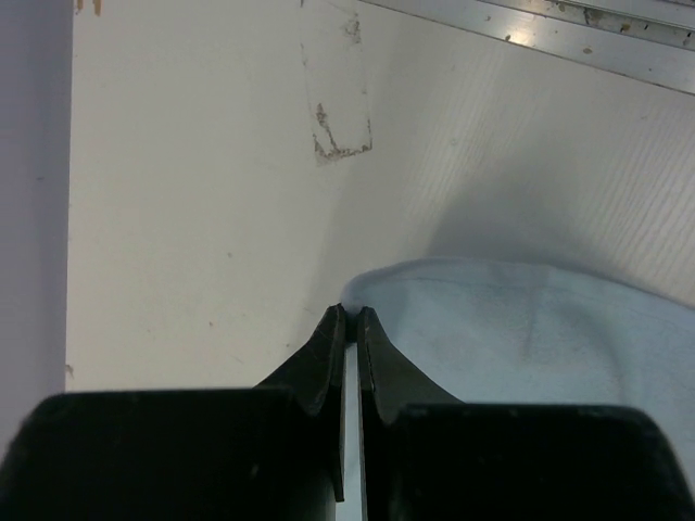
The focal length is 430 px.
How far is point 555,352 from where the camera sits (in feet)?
0.893

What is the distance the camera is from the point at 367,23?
0.892 feet

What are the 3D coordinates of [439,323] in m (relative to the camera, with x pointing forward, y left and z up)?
(0.281, -0.055, -0.037)

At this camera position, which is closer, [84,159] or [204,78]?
[204,78]

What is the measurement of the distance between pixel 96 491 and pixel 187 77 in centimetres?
36.2

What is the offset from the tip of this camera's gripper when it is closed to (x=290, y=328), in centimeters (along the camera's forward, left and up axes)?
(21.4, 5.4, -3.4)

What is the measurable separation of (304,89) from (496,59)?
0.129 meters

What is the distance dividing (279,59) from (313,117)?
0.047m

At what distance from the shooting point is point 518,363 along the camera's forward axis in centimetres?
28.0

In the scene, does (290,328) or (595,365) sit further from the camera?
(290,328)

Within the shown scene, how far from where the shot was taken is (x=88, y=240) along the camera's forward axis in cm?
42.5

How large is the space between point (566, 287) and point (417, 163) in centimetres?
12.3

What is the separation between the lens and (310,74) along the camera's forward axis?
11.62 inches

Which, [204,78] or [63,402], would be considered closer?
[63,402]

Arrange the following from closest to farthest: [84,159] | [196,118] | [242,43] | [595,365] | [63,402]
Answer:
[63,402]
[595,365]
[242,43]
[196,118]
[84,159]

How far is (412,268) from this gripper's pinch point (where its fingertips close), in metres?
0.132

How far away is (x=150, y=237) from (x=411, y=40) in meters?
0.282

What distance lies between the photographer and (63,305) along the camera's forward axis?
0.477m

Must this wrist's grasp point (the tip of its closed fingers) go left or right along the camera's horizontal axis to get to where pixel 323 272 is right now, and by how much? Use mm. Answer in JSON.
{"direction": "left", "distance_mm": 25}

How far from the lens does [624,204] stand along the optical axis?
24.8 centimetres

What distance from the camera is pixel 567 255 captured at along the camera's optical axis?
26.7 cm

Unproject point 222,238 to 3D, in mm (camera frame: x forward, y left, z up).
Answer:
(363, 114, 25)

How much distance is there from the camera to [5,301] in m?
0.426

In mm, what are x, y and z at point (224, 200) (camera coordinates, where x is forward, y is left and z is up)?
(351, 109, 55)

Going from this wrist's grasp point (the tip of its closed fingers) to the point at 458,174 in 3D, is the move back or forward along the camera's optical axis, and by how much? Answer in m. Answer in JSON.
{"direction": "forward", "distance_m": 0.128}

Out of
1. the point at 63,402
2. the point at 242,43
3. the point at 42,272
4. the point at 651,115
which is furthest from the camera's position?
the point at 42,272

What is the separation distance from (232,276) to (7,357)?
0.962 feet
